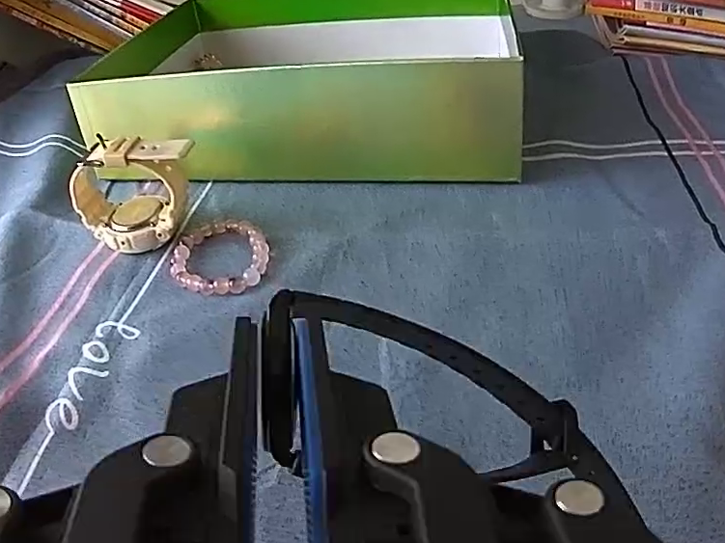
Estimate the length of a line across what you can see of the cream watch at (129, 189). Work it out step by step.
Physical span ≈ 6.2 cm
Opposite edges: (127, 253), (132, 138)
Span in the image = √((132 − 127)² + (253 − 138)²) = 115 px
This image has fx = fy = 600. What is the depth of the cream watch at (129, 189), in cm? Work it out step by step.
Distance from the camera = focal length × physical span ÷ span in the image = 600 × 6.2 ÷ 115 = 32.3 cm
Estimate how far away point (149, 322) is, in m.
0.266
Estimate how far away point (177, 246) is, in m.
0.307
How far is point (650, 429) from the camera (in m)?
0.166
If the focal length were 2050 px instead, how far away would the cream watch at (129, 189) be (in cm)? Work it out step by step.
Distance from the camera = focal length × physical span ÷ span in the image = 2050 × 6.2 ÷ 115 = 110.5 cm
